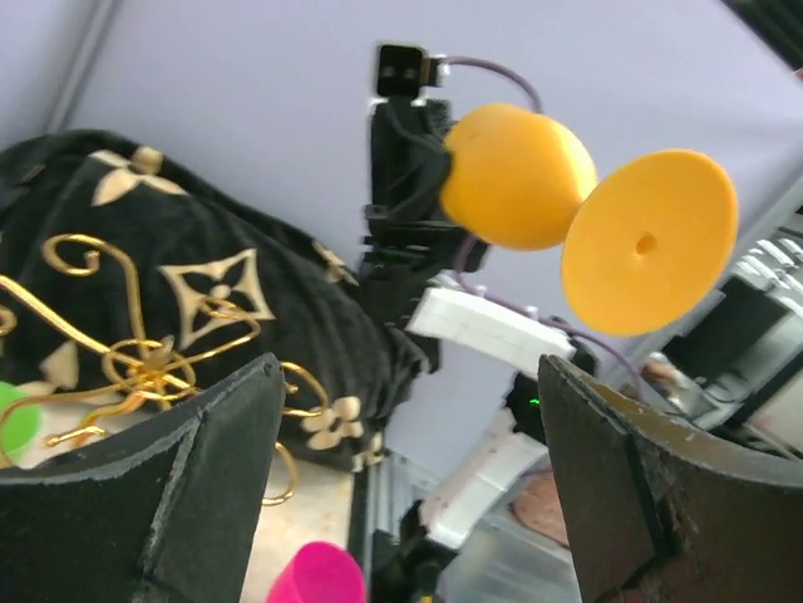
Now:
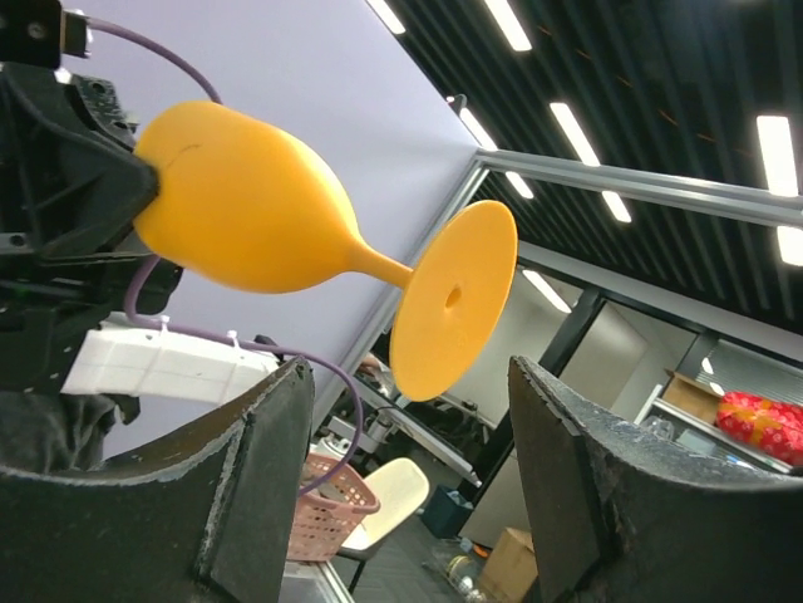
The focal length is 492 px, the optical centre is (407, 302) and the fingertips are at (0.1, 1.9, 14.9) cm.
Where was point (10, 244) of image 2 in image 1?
[373, 212]
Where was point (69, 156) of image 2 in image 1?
[413, 152]
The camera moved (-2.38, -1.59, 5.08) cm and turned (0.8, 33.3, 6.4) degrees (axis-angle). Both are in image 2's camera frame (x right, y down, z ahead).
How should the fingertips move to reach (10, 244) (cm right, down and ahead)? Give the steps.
Same point in image 1: (373, 212)
Lens distortion: too large to triangulate
Estimated depth ≈ 23.6 cm
Right of the camera ≈ -19.4 cm
Down from the camera ≈ -2.8 cm
From the fingertips = (right, down, depth) - fingertips = (-19.4, -2.8, 23.6) - (0.1, 1.9, 14.9) = (-19.5, -4.7, 8.7) cm
Would the fingertips close on that exact spot? no
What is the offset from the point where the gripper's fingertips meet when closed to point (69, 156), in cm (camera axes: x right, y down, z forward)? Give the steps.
Same point in image 1: (413, 152)
Lens distortion: too large to triangulate
Estimated depth ≈ 24.1 cm
Right of the camera ≈ -16.8 cm
Down from the camera ≈ -7.2 cm
From the fingertips = (right, down, depth) - fingertips = (-16.8, -7.2, 24.1) - (0.1, 1.9, 14.9) = (-16.9, -9.1, 9.2) cm
Would the fingertips close on that exact spot? no
